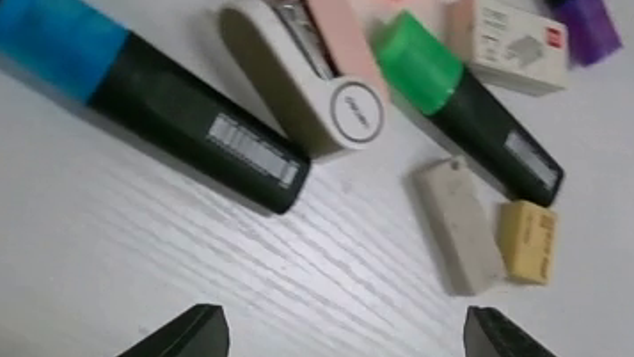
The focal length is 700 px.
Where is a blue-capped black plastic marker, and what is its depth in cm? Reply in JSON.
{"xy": [43, 29], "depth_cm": 19.3}
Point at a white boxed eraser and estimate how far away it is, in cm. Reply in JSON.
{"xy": [514, 48], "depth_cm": 28.9}
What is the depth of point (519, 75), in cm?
29.1
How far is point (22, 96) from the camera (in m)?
0.203
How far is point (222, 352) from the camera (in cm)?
14.9
